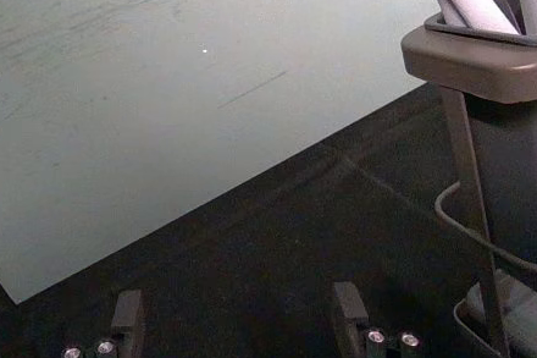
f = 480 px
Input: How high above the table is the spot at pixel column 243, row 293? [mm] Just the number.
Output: 0
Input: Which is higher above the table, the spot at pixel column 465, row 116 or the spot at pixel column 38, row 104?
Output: spot at pixel column 465, row 116
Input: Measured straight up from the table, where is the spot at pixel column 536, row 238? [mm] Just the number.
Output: 118
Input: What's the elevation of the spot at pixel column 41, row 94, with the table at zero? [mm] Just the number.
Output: 111
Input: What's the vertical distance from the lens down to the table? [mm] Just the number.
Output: 345
